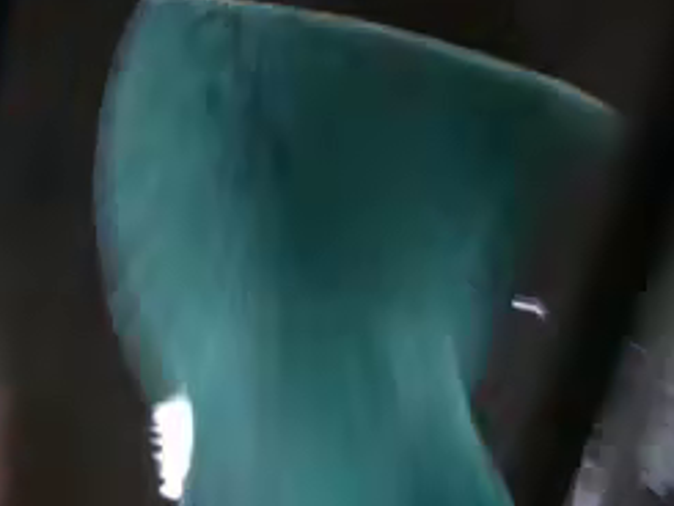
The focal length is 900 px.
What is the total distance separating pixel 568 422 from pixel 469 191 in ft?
0.23

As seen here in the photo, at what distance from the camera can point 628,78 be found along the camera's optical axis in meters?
0.23

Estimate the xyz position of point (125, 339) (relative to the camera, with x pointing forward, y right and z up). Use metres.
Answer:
(0.249, -0.059, -0.024)

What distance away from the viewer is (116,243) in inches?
9.46

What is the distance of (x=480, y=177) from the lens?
0.23m

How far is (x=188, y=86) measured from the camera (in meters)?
0.23

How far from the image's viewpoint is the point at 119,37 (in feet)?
0.77

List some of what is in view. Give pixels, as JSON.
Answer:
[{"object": "sponge", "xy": [314, 259]}]

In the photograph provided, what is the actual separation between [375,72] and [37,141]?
0.09m

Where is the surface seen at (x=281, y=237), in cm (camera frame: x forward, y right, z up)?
(23.0, -1.4, 0.4)

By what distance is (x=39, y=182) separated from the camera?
0.797 ft

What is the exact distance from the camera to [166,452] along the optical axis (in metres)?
0.25

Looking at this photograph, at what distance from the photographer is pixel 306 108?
22.9 cm

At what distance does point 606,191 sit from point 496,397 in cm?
6.3

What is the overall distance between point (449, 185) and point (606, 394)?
0.228 feet
